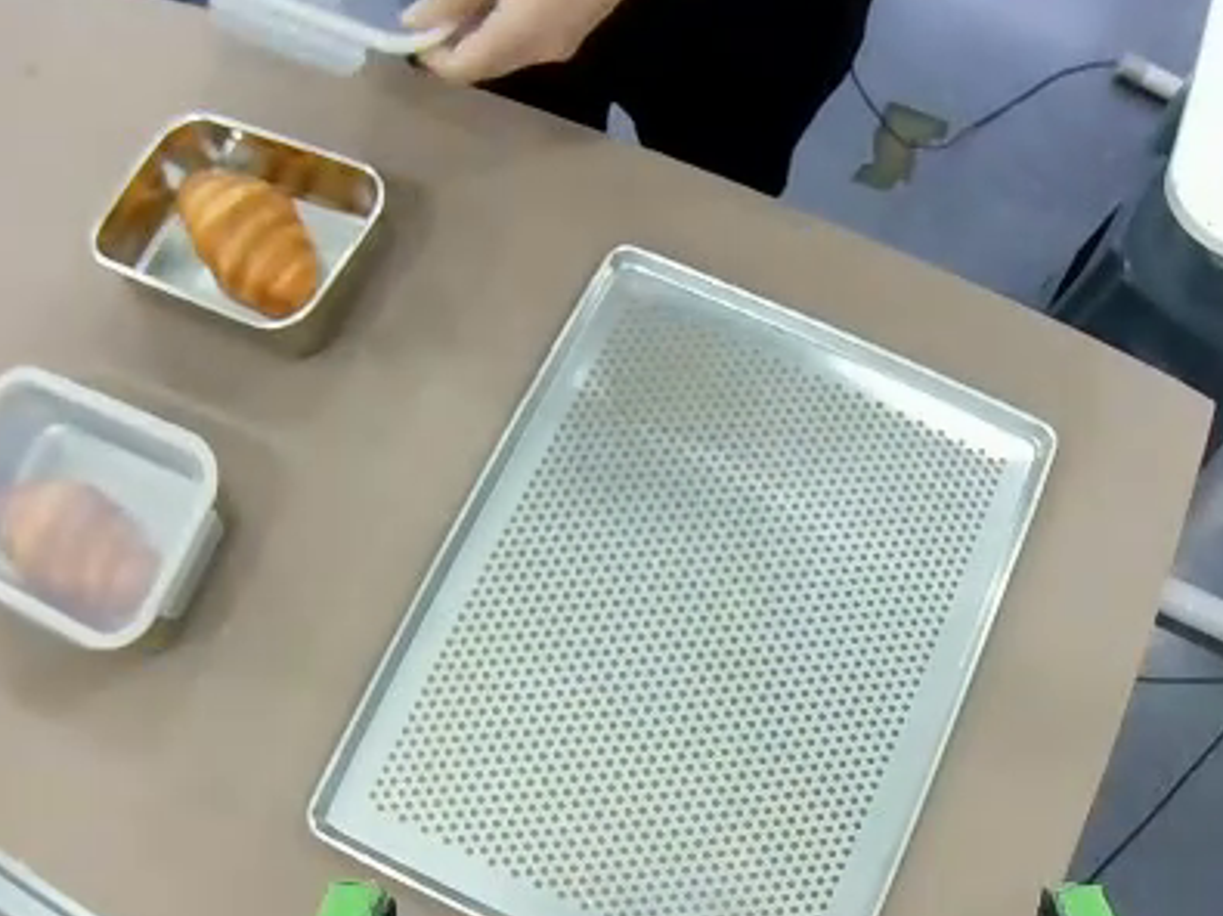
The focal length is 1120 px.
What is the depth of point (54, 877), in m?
0.573
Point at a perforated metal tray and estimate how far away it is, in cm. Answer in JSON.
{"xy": [654, 719], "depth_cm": 62.0}
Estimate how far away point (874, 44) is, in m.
1.871
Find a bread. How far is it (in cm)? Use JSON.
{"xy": [249, 233], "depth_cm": 63.9}
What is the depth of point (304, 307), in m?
0.616
